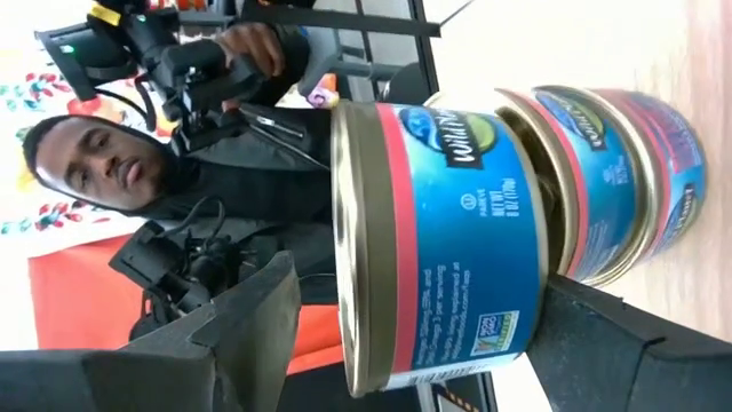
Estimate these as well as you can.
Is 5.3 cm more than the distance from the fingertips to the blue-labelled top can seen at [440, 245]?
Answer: yes
